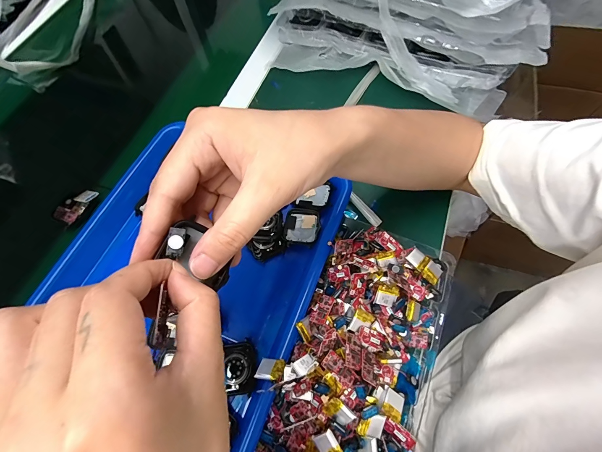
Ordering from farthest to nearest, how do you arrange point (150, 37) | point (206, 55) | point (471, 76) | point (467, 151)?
1. point (150, 37)
2. point (206, 55)
3. point (471, 76)
4. point (467, 151)

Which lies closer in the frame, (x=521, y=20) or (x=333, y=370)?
(x=333, y=370)

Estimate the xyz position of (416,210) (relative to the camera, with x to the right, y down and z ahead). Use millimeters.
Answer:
(133, -18, 347)

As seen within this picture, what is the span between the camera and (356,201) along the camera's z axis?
350 mm

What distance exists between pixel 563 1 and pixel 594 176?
106.2cm

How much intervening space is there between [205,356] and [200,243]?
0.053 metres

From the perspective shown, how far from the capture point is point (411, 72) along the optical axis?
0.388 meters

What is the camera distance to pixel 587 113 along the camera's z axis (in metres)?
0.866

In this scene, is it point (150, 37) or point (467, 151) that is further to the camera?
point (150, 37)

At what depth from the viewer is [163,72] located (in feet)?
5.860

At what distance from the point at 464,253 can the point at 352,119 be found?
990mm

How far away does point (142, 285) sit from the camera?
119 mm

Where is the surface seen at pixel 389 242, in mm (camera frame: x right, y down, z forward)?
(92, 17, 315)

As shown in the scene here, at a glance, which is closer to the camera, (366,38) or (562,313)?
(562,313)

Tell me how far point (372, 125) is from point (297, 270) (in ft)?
0.552

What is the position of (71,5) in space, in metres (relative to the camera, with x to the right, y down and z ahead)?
(-0.440, -0.423, 0.581)

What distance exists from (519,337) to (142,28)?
1993 millimetres

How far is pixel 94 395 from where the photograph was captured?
81 mm

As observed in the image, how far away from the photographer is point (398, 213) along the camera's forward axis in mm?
349

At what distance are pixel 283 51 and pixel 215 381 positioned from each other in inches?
18.70

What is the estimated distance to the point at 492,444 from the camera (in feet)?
0.753

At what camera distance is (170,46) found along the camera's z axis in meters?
1.692

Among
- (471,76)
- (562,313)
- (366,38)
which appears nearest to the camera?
(562,313)
